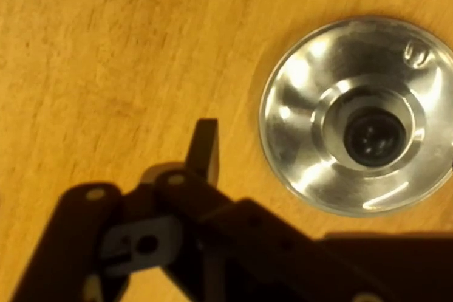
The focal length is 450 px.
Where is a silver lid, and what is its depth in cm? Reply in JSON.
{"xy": [367, 114], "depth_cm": 18.4}
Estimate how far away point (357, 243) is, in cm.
9.5
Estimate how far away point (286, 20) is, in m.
0.197
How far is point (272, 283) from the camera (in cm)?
7.8
